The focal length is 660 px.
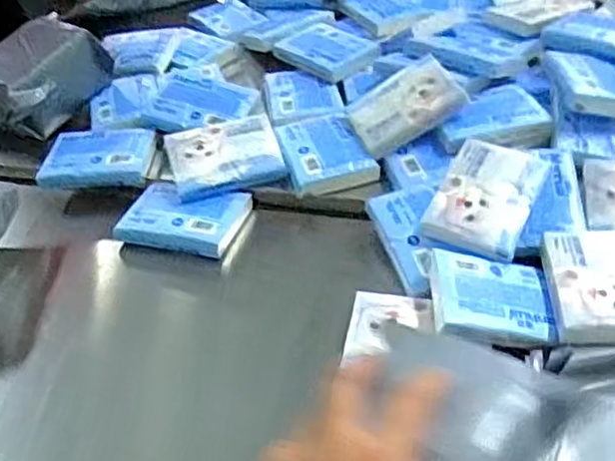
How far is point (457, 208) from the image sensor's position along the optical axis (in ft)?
1.95

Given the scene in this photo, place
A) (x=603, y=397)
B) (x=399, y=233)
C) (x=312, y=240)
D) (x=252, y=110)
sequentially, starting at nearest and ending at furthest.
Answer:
(x=603, y=397) → (x=399, y=233) → (x=312, y=240) → (x=252, y=110)

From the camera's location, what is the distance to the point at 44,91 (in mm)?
764

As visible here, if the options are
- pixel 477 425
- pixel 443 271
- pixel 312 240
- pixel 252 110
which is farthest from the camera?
pixel 252 110

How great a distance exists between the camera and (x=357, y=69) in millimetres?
803

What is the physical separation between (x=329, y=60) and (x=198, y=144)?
0.22m

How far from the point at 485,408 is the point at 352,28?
0.65m

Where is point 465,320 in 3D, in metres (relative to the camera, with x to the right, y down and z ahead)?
(0.121, 0.069, 0.504)

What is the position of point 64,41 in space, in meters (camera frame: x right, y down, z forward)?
(-0.281, -0.219, 0.775)

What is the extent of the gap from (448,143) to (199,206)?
0.849 ft

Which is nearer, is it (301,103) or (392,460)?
(392,460)

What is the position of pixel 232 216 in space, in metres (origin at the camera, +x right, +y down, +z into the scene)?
(-0.076, -0.015, 0.672)

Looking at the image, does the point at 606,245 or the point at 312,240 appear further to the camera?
the point at 312,240

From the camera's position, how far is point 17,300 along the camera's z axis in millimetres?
693

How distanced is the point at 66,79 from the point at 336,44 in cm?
33.0

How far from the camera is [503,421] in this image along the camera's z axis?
35.9 cm

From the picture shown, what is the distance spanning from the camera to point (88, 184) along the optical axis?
2.389 feet

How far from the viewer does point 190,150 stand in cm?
70.2

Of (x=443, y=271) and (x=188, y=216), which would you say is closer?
(x=443, y=271)

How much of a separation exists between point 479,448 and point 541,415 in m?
0.06

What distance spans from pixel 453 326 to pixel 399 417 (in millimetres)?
188

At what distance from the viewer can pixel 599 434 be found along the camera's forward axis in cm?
45.8

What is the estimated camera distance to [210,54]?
88.7 cm
